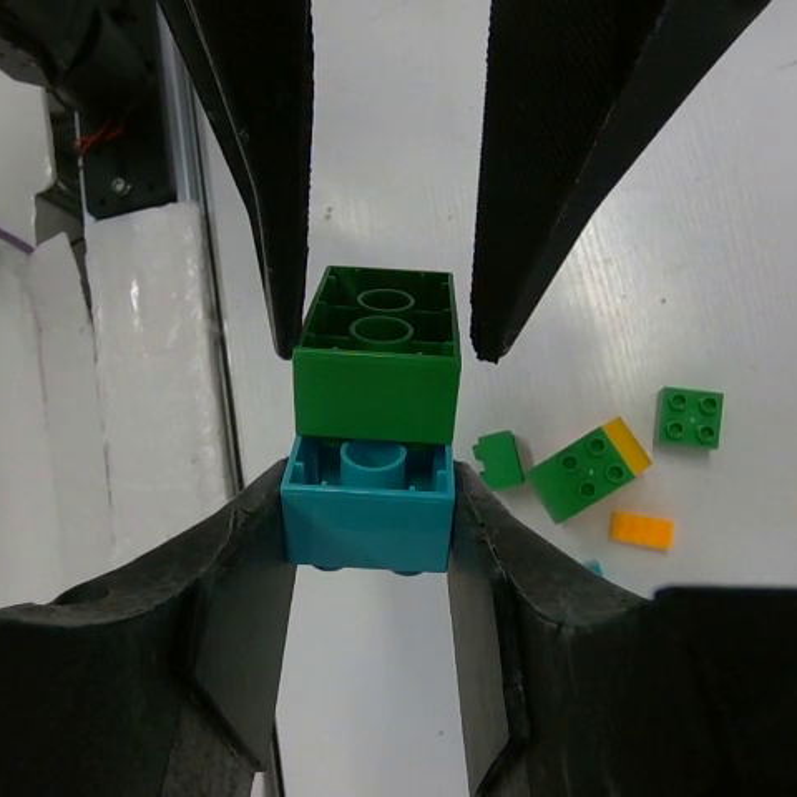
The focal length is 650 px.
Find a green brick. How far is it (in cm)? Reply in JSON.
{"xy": [376, 357], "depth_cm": 12.0}
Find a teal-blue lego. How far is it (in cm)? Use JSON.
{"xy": [366, 505], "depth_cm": 11.8}
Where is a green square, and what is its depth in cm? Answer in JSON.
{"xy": [689, 414], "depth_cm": 35.9}
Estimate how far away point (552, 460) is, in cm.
33.6
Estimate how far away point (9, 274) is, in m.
0.507
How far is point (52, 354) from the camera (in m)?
0.484
